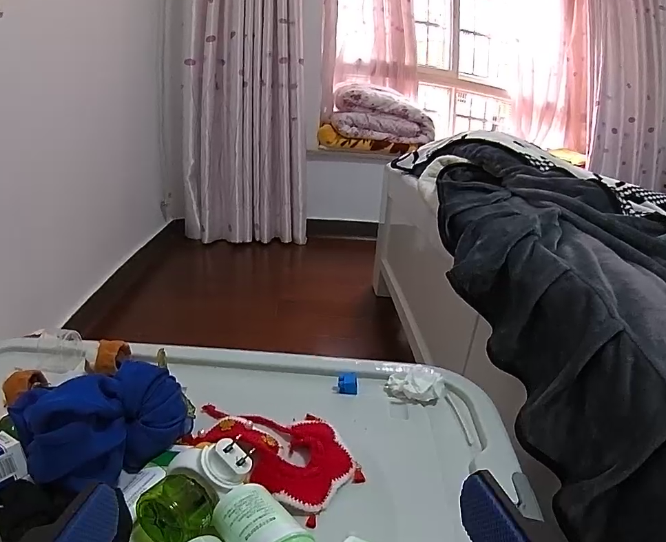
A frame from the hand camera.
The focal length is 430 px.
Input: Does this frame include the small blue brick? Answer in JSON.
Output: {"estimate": true}
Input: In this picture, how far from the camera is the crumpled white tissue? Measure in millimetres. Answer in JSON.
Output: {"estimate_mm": 404}
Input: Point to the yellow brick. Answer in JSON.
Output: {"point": null}
